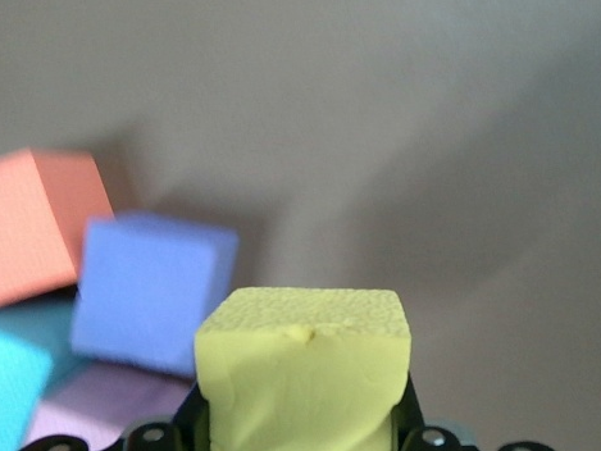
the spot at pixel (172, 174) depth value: 287mm
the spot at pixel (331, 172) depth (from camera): 281mm
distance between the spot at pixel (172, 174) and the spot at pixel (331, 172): 90mm
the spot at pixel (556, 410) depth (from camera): 288mm
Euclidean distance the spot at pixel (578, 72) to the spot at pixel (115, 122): 262mm
